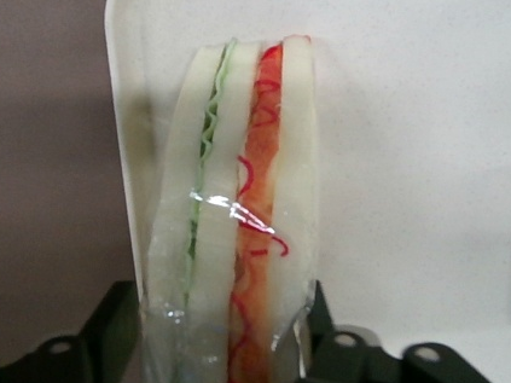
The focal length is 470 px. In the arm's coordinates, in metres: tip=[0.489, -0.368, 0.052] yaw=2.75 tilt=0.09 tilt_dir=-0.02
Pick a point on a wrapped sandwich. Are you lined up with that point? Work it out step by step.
Wrapped sandwich: at (237, 241)
Going straight down, the gripper lands at: (240, 301)
Error right in the image ≈ 0.002 m
Error up in the image ≈ 0.028 m
Image right, in the arm's axes = (cos(yaw), sin(yaw)) = (cos(2.75), sin(2.75)) = (-0.924, 0.382)
Image up, in the arm's axes = (-sin(yaw), cos(yaw)) = (-0.382, -0.924)
Move = error right × image right + error up × image up = 0.002 × (-0.924, 0.382) + 0.028 × (-0.382, -0.924) = (-0.013, -0.025) m
Goal = tip + move = (0.489, -0.368) + (-0.013, -0.025) = (0.476, -0.393) m
Length of the move = √((-0.013)² + (-0.025)²) = 0.028 m
Lined up (within 0.02 m)? 0.028 ≥ 0.02, so no
